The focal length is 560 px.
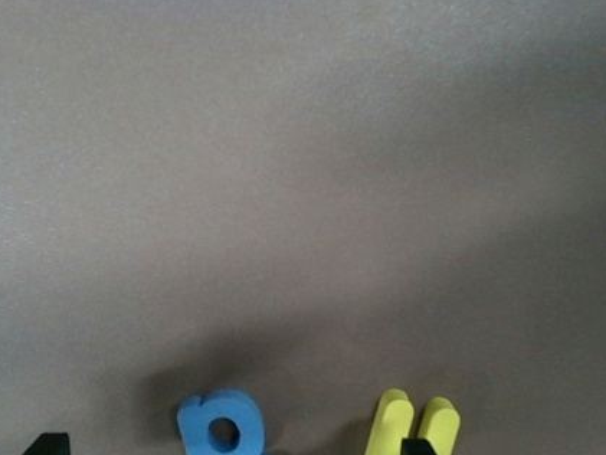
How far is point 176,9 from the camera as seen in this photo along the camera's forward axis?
0.151 m

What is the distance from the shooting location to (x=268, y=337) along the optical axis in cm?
16.5

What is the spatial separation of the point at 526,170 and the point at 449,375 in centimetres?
6.4

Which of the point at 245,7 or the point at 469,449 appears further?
the point at 469,449

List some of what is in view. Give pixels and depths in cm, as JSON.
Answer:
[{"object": "yellow n-like letter", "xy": [386, 447], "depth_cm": 16.4}]

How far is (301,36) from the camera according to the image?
15.5cm

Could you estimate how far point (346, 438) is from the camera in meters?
0.171

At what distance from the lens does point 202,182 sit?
158mm

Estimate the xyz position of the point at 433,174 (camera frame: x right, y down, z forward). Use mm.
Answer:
(37, -15, 162)

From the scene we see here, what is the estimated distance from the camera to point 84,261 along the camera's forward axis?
0.517 feet

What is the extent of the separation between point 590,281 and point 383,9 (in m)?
0.100

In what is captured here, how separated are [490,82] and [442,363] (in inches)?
3.26

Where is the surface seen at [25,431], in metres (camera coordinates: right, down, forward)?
(-0.085, 0.062, 0.163)

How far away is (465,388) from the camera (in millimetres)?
172

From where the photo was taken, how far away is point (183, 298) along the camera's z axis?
0.161 metres

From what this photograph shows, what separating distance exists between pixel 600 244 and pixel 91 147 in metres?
0.150
